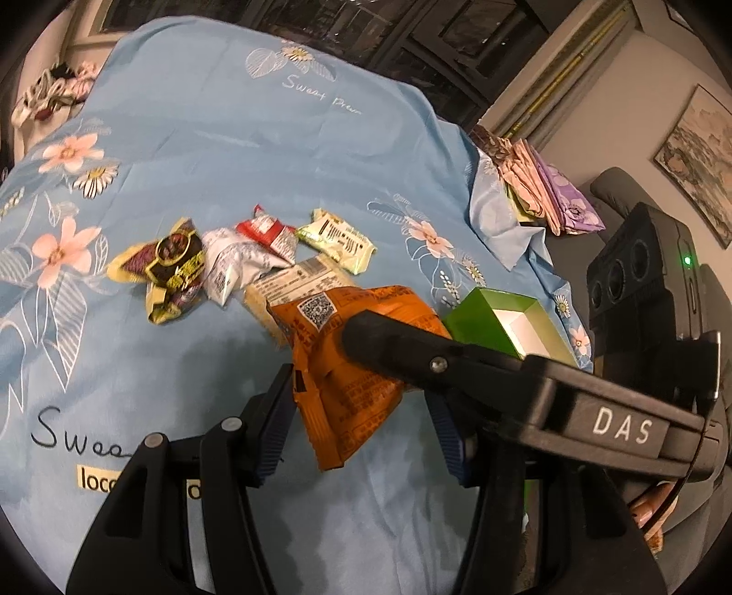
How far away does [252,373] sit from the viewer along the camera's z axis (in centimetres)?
18.2

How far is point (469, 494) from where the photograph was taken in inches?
7.60

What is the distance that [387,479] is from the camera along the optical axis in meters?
0.174

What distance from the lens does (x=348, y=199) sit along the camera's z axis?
1.374ft

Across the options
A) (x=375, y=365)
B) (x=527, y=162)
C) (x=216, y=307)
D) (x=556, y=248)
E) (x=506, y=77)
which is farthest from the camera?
(x=506, y=77)

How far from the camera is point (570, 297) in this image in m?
0.657

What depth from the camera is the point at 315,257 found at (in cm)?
27.5

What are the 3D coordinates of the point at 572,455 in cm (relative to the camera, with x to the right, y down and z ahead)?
(4.4, 3.3, 4.1)

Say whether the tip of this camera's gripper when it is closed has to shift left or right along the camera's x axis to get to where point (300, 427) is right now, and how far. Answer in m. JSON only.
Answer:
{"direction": "left", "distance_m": 0.045}

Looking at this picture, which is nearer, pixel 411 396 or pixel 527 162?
pixel 411 396

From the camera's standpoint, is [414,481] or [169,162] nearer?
[414,481]

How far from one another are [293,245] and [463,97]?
153.4 cm

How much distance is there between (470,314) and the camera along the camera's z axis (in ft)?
0.967

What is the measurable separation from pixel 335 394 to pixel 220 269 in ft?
0.485

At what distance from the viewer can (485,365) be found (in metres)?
0.062

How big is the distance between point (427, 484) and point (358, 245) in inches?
10.13

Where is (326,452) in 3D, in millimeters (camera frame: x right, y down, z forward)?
(-16, 59, 97)

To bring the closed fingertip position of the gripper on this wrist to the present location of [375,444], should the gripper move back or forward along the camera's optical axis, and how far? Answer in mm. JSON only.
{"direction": "forward", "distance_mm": 60}

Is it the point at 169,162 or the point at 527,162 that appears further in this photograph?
the point at 527,162

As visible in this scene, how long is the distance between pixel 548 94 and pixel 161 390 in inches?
67.07

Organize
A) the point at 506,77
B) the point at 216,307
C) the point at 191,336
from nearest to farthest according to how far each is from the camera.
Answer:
the point at 191,336, the point at 216,307, the point at 506,77

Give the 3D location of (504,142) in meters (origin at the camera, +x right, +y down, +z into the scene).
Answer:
(0.435, -0.497, 0.706)

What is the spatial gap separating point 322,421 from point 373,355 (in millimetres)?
36

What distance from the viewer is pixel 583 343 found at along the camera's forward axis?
2.040 ft

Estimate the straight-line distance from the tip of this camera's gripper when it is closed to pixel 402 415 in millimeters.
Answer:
115

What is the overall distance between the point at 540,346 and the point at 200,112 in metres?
0.693

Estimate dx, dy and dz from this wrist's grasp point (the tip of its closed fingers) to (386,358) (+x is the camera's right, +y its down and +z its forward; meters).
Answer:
(0.006, -0.016, -0.044)
